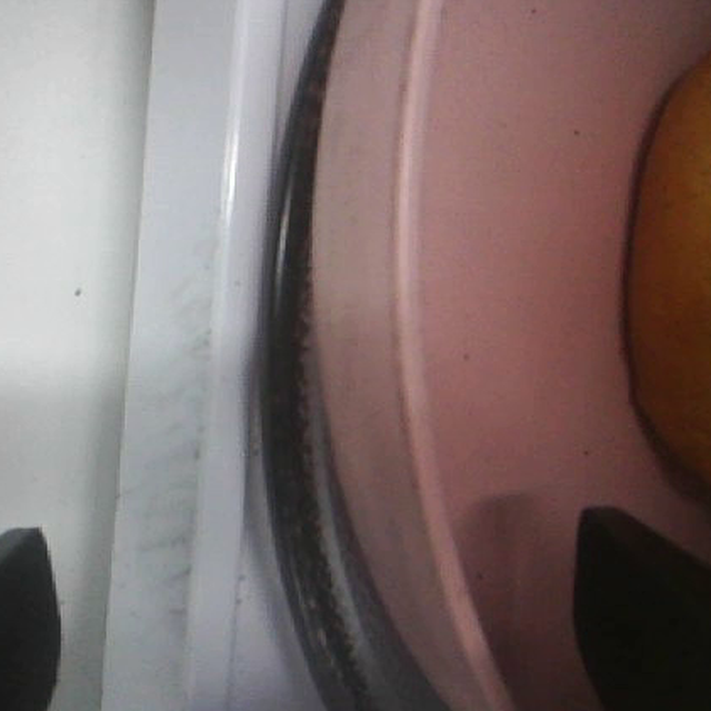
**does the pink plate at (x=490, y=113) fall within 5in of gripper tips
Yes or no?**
yes

